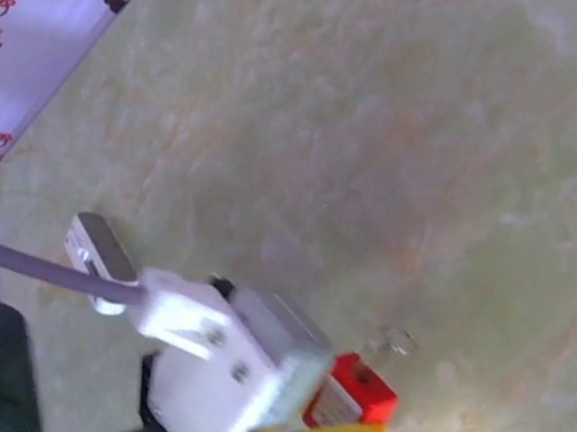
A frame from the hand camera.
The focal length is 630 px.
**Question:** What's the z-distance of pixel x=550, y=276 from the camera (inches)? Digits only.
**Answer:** 11

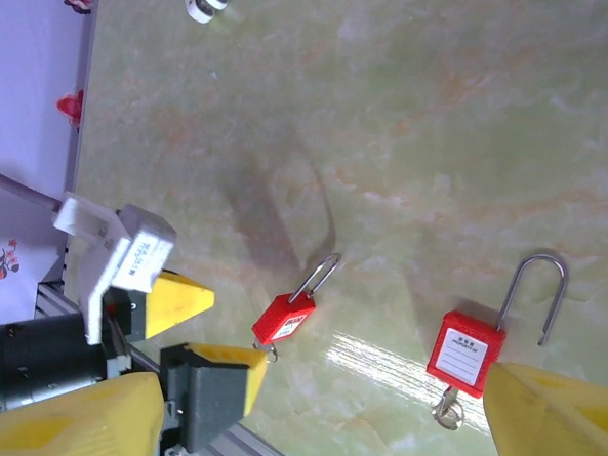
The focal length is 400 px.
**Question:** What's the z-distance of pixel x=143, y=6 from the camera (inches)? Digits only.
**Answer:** 22

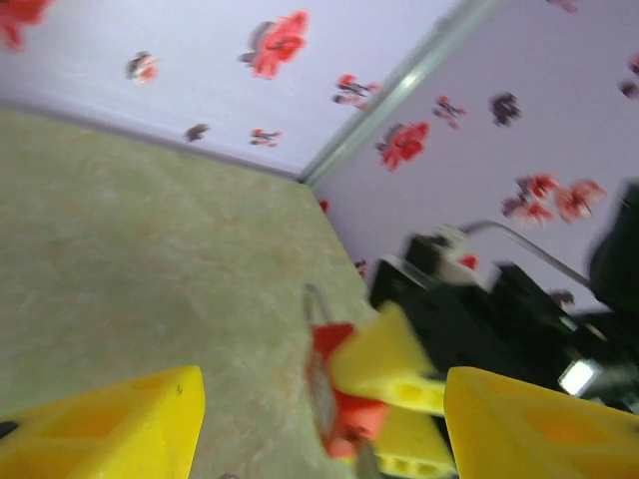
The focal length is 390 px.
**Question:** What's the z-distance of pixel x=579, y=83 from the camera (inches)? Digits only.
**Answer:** 24

